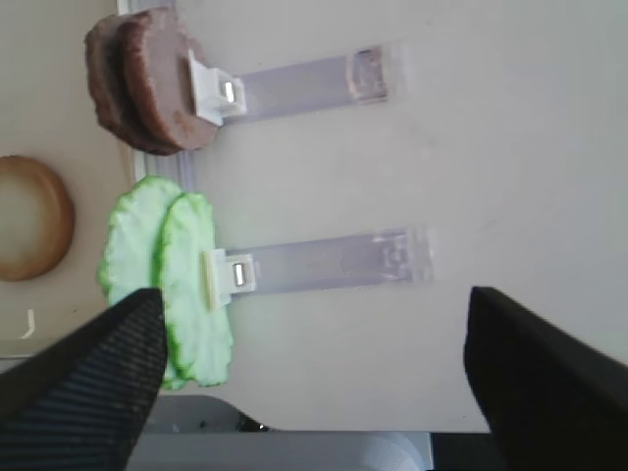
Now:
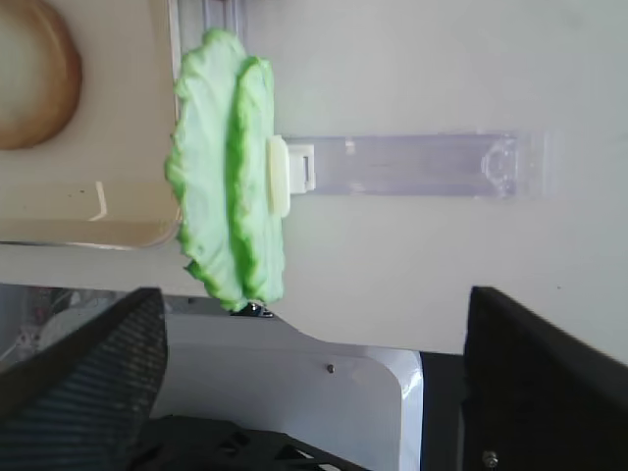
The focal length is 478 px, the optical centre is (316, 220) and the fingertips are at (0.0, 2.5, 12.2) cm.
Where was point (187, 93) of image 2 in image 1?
[116, 222]
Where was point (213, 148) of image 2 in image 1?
[139, 259]
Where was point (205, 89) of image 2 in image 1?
[133, 218]
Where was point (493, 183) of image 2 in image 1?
[393, 272]
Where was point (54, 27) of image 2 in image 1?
[53, 185]
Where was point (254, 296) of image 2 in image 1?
[187, 377]
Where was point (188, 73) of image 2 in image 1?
[118, 209]
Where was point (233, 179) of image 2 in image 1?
[156, 280]
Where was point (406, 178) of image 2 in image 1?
[326, 273]
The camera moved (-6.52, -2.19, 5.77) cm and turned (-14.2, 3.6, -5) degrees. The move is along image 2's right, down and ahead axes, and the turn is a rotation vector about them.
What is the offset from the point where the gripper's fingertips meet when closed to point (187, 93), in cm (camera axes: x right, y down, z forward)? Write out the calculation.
In image 1: (116, 222)
Lens distortion: small
Corrected for the turn = (116, 222) rotated by (14.2, -3.6, 5) degrees = (78, 79)
Disparity in x = 78 - 187 = -109 px
Pixels from centre = 78 - 316 = -238 px
Depth = (focal length * move right - pixels from centre * move ahead) / disparity = (478 * (-6.52) - (-238) * 5.77) / (-109) = (-3116.56 - (-1373.26)) / (-109) = -1743.3 / (-109) = 16.0 cm
Right of the camera = (x - centre x) * depth / focal length = (187 - 316) * 16.0 / 478 = -4.3 cm
Down from the camera = (y - centre y) * depth / focal length = (93 - 220) * 16.0 / 478 = -4.3 cm
From the fingertips = (right, down, depth) - fingertips = (-4.3, -4.3, 16.0) - (0.0, 2.5, 12.2) = (-4.3, -6.8, 3.8) cm
Between the fingers? no
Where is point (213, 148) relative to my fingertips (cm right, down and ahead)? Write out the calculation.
In image 1: (139, 259)
Lens distortion: small
Corrected for the turn = (139, 259) rotated by (14.2, -3.6, 5) degrees = (103, 122)
Disparity in x = 103 - 213 = -110 px
Pixels from centre = 103 - 316 = -213 px
Depth = (focal length * move right - pixels from centre * move ahead) / disparity = (478 * (-6.52) - (-213) * 5.77) / (-110) = (-3116.56 - (-1229.01)) / (-110) = -1887.55 / (-110) = 17.2 cm
Right of the camera = (x - centre x) * depth / focal length = (213 - 316) * 17.2 / 478 = -3.7 cm
Down from the camera = (y - centre y) * depth / focal length = (148 - 220) * 17.2 / 478 = -2.6 cm
From the fingertips = (right, down, depth) - fingertips = (-3.7, -2.6, 17.2) - (0.0, 2.5, 12.2) = (-3.7, -5.1, 5.0) cm
Between the fingers? no
